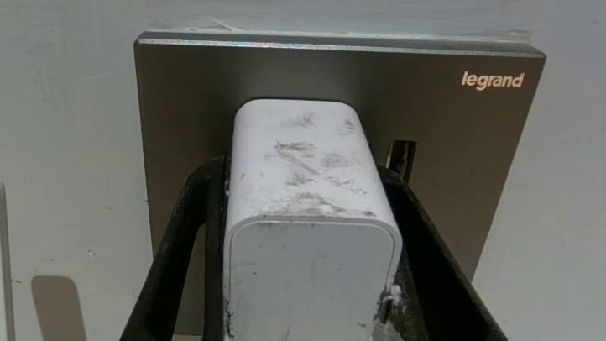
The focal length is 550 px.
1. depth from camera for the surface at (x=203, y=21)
~4.6 inches
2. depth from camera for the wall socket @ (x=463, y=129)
~4.9 inches
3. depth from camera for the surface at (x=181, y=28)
~4.7 inches
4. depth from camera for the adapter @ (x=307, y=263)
~3.6 inches
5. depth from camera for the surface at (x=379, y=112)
~4.8 inches
